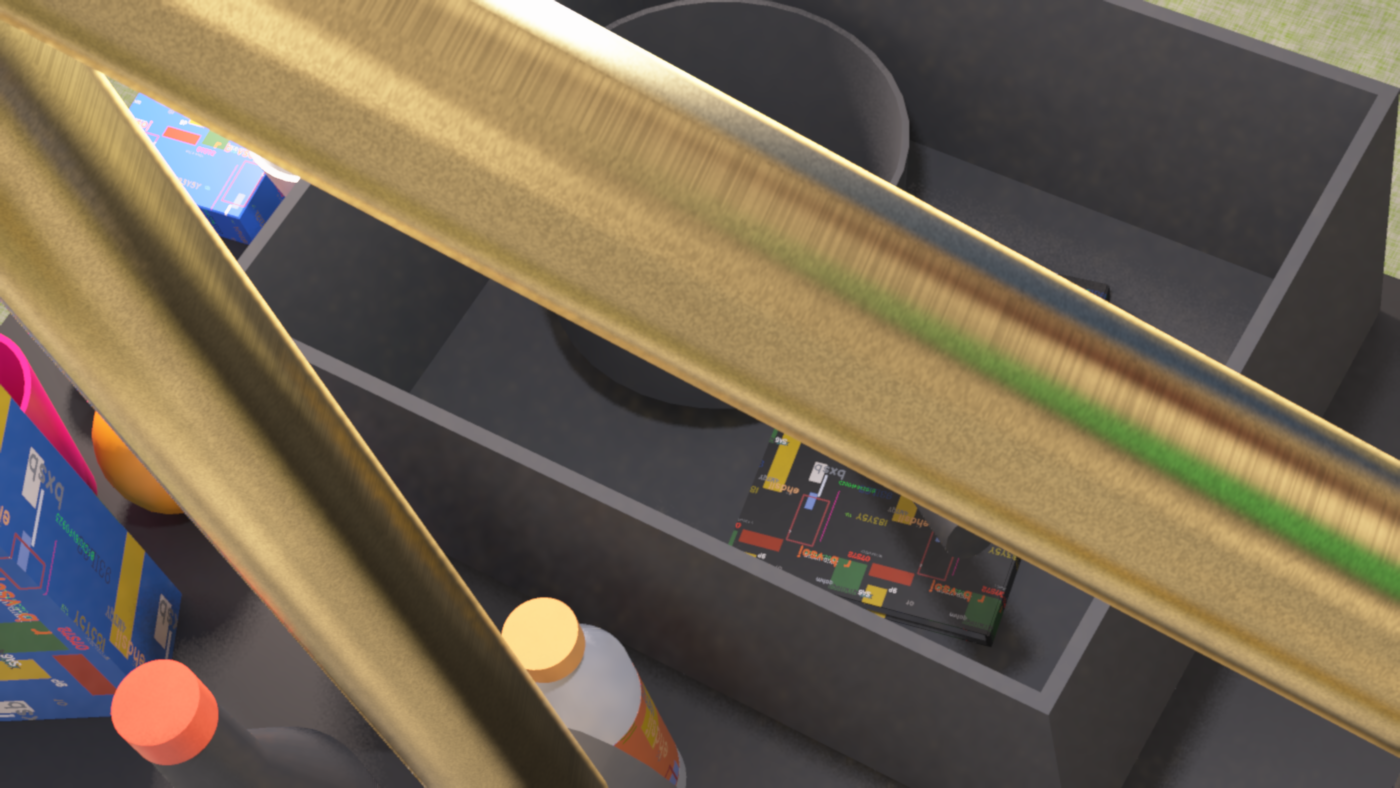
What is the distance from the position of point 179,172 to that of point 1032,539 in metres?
0.903

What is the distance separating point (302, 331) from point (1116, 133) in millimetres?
376

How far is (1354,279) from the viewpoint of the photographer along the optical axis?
1.050 metres

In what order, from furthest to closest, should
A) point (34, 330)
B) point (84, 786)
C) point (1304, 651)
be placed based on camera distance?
1. point (84, 786)
2. point (34, 330)
3. point (1304, 651)

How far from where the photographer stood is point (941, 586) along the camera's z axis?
3.552 ft

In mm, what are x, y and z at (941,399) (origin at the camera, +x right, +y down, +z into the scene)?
(41, 1, 421)

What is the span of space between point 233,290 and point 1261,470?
0.255 m

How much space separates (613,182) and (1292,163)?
69.9 centimetres

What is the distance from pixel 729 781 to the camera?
1.073 m

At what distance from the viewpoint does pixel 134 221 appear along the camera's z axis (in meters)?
0.532

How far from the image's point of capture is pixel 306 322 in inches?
43.34

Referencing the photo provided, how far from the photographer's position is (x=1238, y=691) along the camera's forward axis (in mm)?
1050

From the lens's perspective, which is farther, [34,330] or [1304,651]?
[34,330]

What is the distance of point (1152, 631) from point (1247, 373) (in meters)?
0.110

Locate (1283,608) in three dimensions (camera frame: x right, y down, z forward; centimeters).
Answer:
(10.2, 3.7, 43.1)

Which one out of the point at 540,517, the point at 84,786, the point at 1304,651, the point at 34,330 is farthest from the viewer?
the point at 84,786

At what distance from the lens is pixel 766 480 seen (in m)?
1.125

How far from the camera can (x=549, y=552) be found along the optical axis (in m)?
1.057

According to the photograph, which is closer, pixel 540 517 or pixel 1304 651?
pixel 1304 651

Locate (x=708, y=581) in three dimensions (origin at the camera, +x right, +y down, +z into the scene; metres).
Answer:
(0.003, 0.073, 0.968)

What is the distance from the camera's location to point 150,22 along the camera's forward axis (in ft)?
1.336

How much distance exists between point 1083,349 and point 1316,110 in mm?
627
